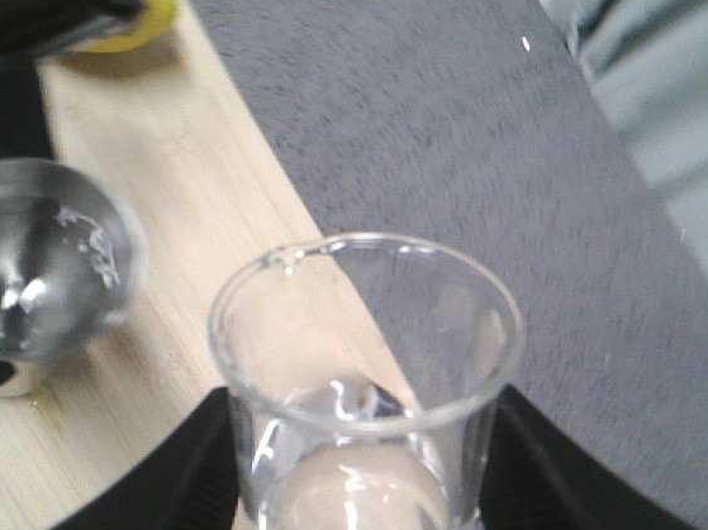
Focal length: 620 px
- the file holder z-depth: not in the image
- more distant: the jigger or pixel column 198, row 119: pixel column 198, row 119
